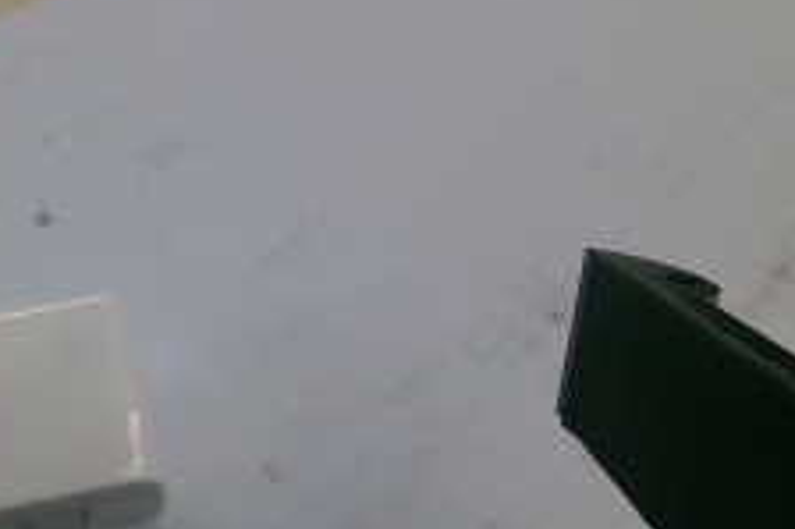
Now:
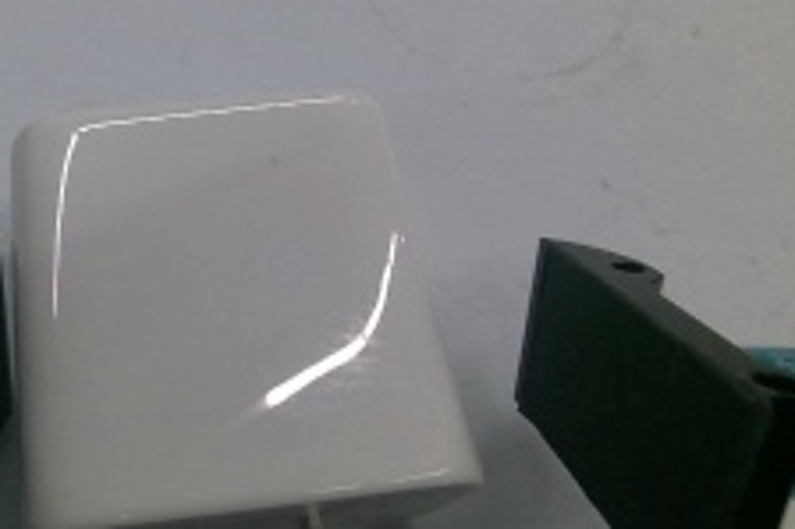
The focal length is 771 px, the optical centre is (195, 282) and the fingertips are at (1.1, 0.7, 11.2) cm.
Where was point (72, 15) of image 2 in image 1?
out of view
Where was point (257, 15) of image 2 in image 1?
[81, 240]
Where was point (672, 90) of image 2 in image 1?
[325, 263]
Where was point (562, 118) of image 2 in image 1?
[260, 286]
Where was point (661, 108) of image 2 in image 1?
[318, 274]
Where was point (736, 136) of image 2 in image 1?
[360, 287]
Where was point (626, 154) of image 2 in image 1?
[296, 303]
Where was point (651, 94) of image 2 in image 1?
[312, 266]
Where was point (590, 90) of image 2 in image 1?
[277, 267]
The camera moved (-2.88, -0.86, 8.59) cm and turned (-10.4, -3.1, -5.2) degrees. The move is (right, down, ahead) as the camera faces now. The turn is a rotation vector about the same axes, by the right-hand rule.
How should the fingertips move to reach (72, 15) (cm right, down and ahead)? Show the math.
Same point in image 1: out of view, so can't triangulate
Depth by eye ~ 13.0 cm
Right of the camera = (x - centre x) * depth / focal length = (72 - 195) * 13.0 / 771 = -2.1 cm
Down from the camera = (y - centre y) * depth / focal length = (15 - 282) * 13.0 / 771 = -4.5 cm
From the fingertips = (right, down, depth) - fingertips = (-2.1, -4.5, 13.0) - (1.1, 0.7, 11.2) = (-3.2, -5.2, 1.8) cm
Between the fingers? no
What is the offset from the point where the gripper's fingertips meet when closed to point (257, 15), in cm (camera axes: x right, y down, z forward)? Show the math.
Same point in image 1: (81, 240)
Lens distortion: small
Corrected for the turn = (81, 240) rotated by (10.4, 3.1, 5.2) degrees = (132, 89)
Parallax in x = 132 - 257 = -125 px
Pixels from centre = 132 - 195 = -63 px
Depth = (focal length * move right - pixels from centre * move ahead) / parallax = (771 * (-2.88) - (-63) * 8.59) / (-125) = (-2220.48 - (-541.17)) / (-125) = -1679.31 / (-125) = 13.4 cm
Right of the camera = (x - centre x) * depth / focal length = (257 - 195) * 13.4 / 771 = 1.1 cm
Down from the camera = (y - centre y) * depth / focal length = (15 - 282) * 13.4 / 771 = -4.6 cm
From the fingertips = (right, down, depth) - fingertips = (1.1, -4.6, 13.4) - (1.1, 0.7, 11.2) = (0.0, -5.3, 2.2) cm
Between the fingers? no
